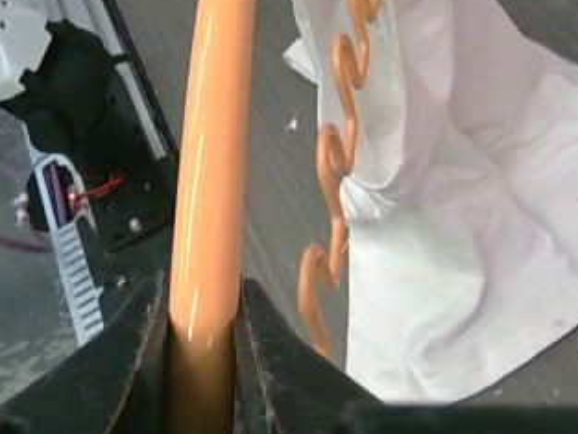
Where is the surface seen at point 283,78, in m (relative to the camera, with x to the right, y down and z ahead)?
(-0.006, -0.122, 0.642)

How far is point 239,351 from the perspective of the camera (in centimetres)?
10.4

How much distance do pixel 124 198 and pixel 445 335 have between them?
0.29 meters

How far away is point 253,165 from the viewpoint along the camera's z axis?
609 mm

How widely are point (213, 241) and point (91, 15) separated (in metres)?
0.72

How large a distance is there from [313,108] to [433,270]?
181 mm

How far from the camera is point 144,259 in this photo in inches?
23.41

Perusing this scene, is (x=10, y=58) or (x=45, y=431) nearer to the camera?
(x=45, y=431)

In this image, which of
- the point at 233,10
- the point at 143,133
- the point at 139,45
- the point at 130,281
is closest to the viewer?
the point at 233,10

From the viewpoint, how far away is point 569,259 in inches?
19.51

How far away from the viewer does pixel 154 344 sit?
102mm

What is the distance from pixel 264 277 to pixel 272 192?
0.243 ft

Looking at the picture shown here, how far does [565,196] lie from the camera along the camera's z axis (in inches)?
20.08

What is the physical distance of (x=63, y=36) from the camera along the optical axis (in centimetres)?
53.1

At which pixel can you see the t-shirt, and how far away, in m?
[499,176], 0.512 m

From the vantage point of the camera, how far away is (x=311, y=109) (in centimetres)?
61.7

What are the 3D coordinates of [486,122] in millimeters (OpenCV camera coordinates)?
(135, -65, 514)

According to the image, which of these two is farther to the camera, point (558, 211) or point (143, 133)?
point (143, 133)
